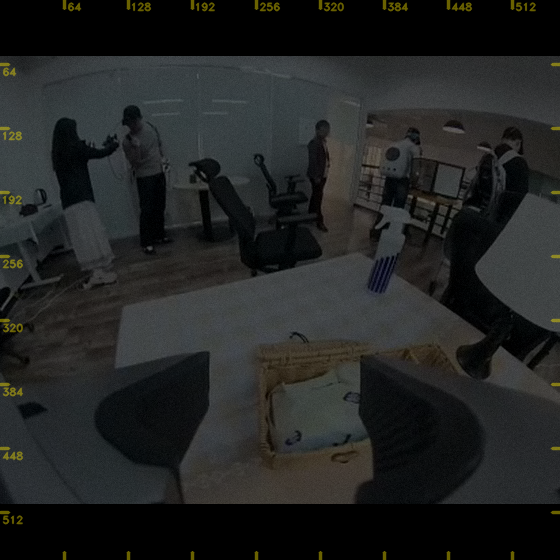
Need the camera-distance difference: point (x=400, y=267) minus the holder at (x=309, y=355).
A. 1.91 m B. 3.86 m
A
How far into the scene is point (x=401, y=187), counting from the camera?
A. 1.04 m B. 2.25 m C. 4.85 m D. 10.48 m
B
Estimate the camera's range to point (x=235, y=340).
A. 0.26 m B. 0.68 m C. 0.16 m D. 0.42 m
D
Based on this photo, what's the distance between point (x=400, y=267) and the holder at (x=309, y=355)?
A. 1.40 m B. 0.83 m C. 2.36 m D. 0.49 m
C
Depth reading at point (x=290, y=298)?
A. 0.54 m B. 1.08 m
A
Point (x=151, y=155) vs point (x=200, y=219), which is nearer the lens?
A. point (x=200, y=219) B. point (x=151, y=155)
B
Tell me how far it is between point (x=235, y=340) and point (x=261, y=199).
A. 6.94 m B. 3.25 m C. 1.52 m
B
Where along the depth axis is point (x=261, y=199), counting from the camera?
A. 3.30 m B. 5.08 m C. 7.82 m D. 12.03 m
A
